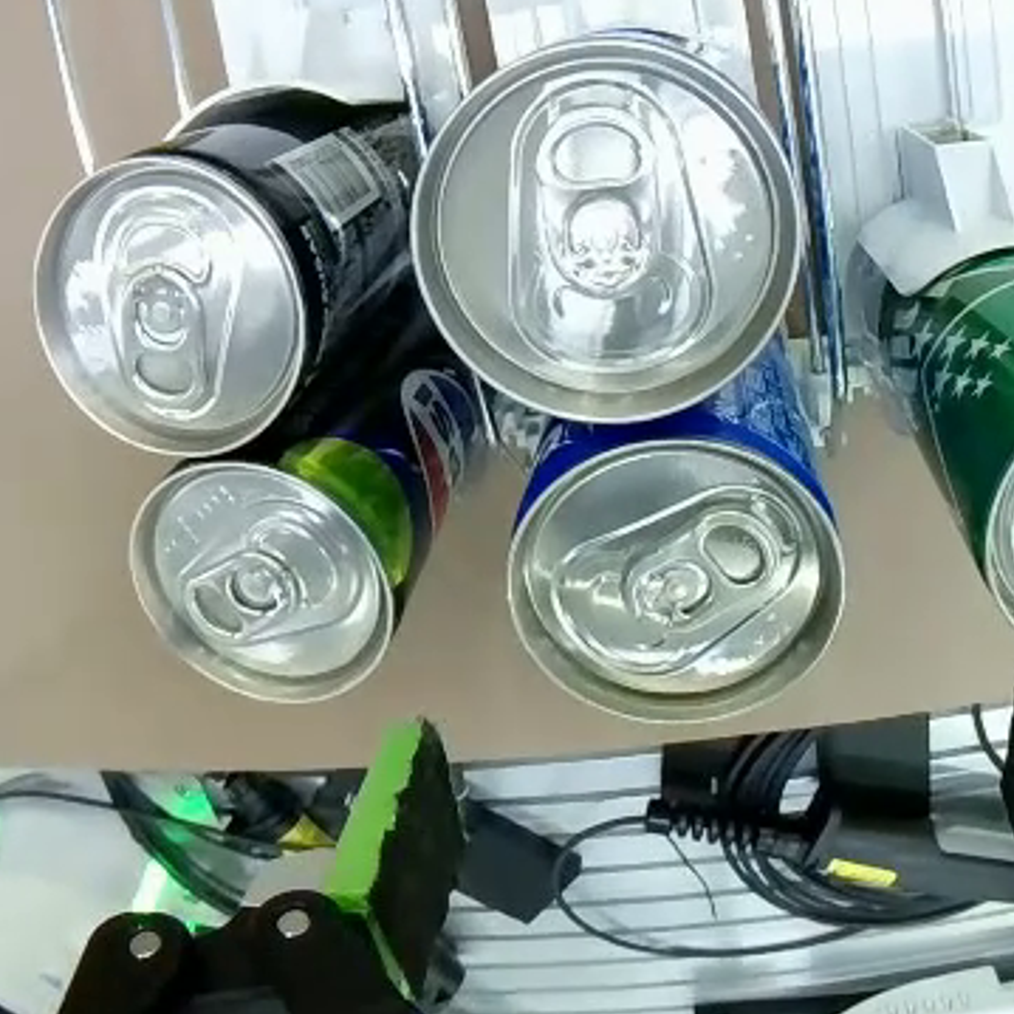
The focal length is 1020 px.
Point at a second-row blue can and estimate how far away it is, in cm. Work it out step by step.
Position in the image: (673, 560)
Edges: (510, 597), (828, 507)
Size in pixels = √((828 − 510)² + (597 − 507)²) = 330 px
Physical size ≈ 5.0 cm
Distance from the camera = focal length × physical size ÷ size in pixels = 1020 × 5.0 ÷ 330 = 15.5 cm
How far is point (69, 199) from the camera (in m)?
0.15
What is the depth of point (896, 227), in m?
0.24
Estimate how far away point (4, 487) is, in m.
0.31
